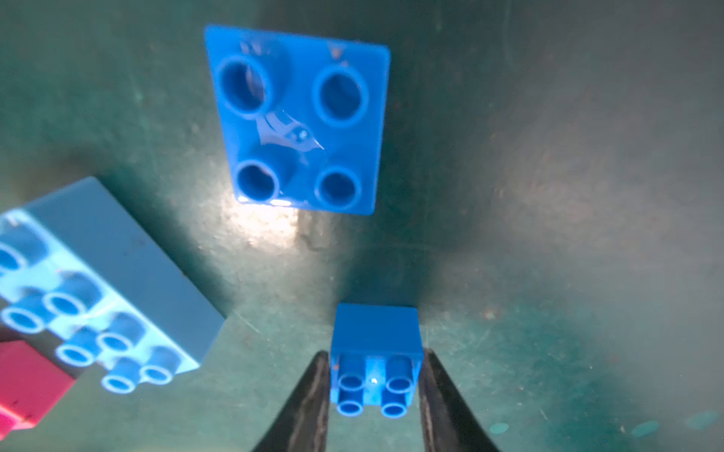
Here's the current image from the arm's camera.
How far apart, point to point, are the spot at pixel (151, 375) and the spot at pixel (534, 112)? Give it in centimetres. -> 14.5 cm.
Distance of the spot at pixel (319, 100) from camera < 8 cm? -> Yes.
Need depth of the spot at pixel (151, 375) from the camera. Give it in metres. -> 0.088 m.
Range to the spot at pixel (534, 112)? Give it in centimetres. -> 6.8 cm.
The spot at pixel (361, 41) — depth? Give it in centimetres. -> 6.1 cm.
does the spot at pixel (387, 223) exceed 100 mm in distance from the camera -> No.
